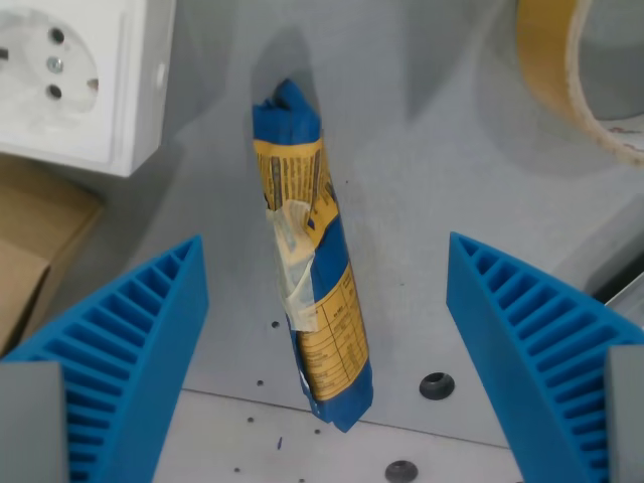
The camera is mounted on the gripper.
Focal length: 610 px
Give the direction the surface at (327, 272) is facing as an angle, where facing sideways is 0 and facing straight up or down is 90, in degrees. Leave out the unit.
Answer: 36
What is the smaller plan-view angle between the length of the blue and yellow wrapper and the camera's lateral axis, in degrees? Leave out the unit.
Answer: 80
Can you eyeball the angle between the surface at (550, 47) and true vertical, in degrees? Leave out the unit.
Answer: 1
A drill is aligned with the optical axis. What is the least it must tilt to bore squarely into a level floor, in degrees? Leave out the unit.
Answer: 26
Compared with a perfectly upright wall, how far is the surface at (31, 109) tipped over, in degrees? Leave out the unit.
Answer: 33
